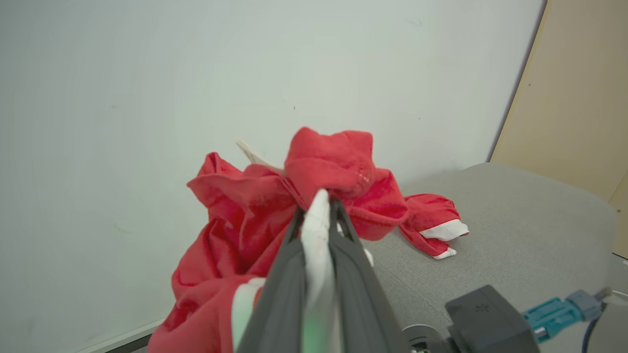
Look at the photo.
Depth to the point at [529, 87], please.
122.7 cm.
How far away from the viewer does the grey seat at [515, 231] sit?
58.1 cm.
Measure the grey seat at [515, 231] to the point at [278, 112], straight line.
66.1 cm.
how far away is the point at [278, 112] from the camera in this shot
59.2 cm.
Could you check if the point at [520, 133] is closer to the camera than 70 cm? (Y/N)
N.
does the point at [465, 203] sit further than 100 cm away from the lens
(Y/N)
N.
